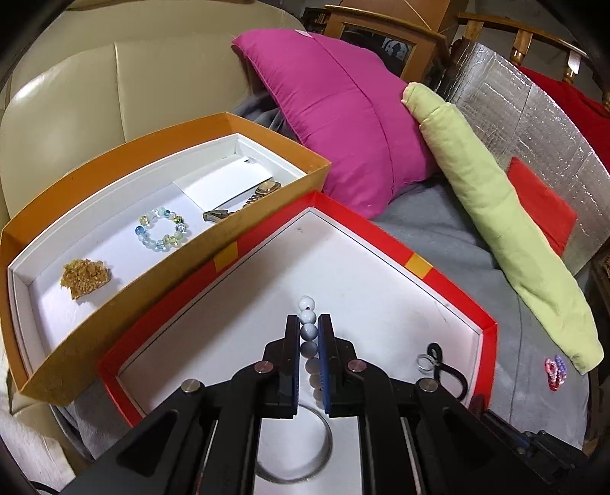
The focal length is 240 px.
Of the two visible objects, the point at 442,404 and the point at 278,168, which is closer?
the point at 442,404

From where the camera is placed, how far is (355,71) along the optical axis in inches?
10.74

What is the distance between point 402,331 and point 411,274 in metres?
0.07

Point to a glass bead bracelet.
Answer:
[162,228]

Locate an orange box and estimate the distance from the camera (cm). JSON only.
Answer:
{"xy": [160, 133], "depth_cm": 21.9}

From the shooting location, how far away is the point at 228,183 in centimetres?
25.4

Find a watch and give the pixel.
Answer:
(267, 187)

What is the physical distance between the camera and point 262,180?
0.27 meters

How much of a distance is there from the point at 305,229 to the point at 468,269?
0.26 m

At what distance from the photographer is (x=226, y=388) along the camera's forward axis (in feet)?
0.24

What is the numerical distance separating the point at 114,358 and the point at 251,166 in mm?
259

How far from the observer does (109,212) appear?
178mm

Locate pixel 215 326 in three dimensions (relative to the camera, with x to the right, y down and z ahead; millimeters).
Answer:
(-66, 49, 162)

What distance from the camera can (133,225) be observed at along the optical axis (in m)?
0.19

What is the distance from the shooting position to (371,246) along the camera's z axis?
242 millimetres

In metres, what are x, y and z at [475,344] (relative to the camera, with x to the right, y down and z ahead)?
(0.190, 0.093, 0.197)

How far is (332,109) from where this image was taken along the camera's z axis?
0.26m

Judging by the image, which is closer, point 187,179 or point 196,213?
point 196,213

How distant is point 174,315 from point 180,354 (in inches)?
1.19

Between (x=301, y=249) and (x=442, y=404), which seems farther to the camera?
(x=301, y=249)
